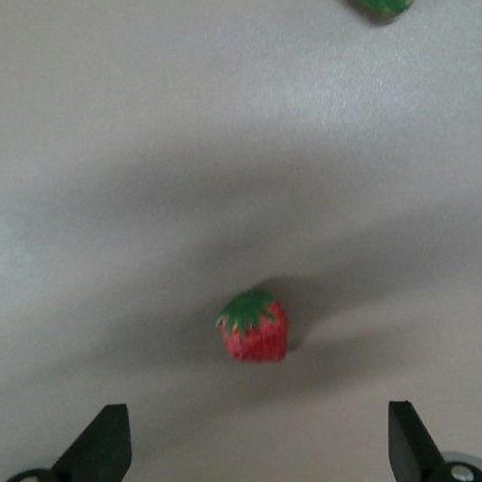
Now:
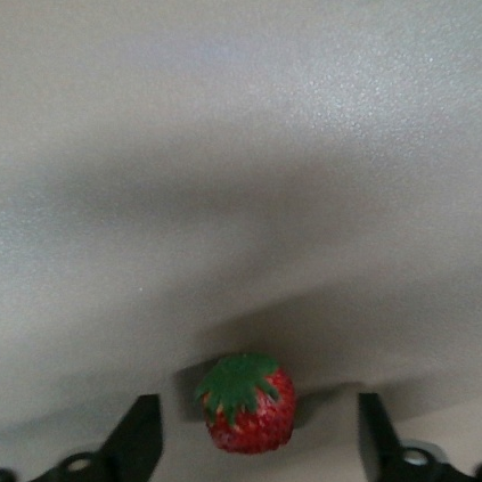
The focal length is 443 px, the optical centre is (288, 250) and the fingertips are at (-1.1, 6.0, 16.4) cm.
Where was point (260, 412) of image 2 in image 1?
[263, 333]
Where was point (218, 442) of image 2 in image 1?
[232, 351]
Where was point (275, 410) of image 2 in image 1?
[273, 328]
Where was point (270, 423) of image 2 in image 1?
[269, 337]
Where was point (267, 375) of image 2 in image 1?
[267, 305]
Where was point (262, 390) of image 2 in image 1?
[264, 319]
